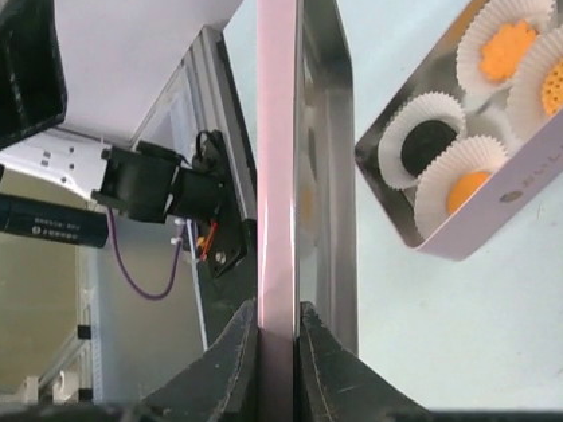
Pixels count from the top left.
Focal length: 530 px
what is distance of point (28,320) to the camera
Approx. 1.771 m

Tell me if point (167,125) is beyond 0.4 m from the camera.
Yes

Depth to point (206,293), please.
Approx. 0.654 m

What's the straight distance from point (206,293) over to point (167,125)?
Approx. 0.332 m

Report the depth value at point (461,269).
Approx. 0.381 m

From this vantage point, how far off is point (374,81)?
Approx. 0.498 m

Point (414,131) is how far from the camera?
Approx. 0.422 m

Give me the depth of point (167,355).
Approx. 0.717 m

